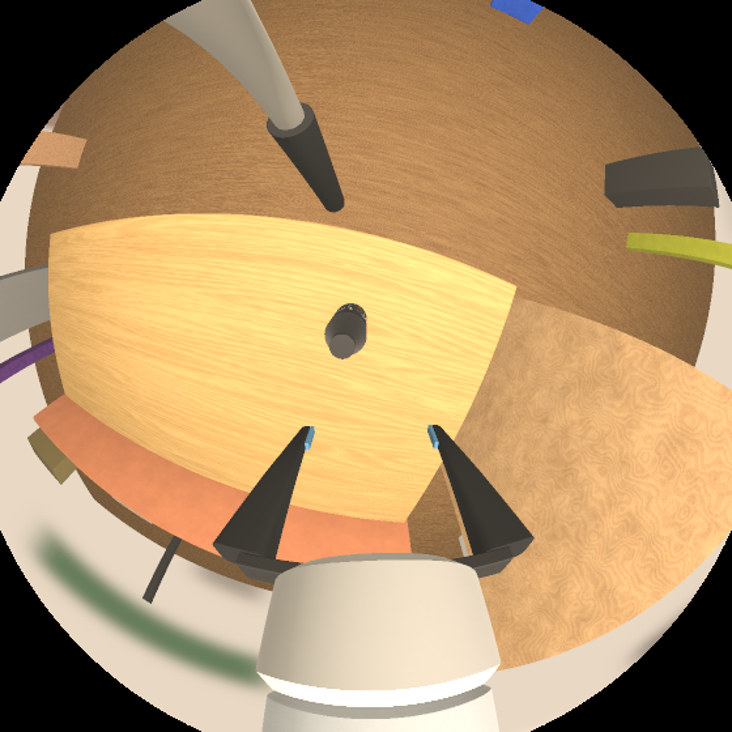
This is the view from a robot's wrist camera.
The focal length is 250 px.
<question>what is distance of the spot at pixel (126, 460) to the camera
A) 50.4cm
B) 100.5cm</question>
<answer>A</answer>
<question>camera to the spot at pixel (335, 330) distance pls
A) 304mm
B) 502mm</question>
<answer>A</answer>
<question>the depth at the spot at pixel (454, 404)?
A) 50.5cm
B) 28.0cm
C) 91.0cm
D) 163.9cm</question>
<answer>A</answer>
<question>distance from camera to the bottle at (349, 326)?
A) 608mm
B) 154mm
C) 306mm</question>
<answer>C</answer>
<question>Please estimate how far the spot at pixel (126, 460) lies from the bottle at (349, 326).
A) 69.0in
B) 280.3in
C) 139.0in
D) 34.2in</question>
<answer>D</answer>
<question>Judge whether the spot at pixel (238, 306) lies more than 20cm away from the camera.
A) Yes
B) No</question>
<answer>A</answer>
